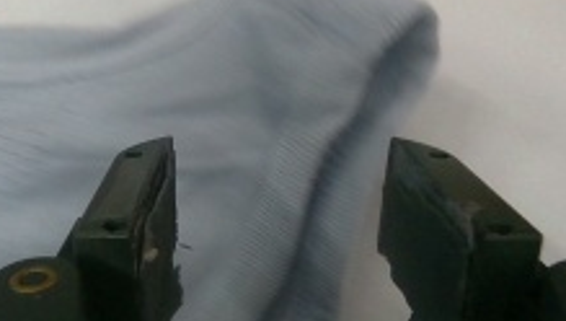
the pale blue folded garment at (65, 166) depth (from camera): 0.153 metres
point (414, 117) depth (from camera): 0.168 metres
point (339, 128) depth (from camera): 0.148 metres
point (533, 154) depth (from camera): 0.166 metres
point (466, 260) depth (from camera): 0.074 metres
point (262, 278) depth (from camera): 0.138 metres
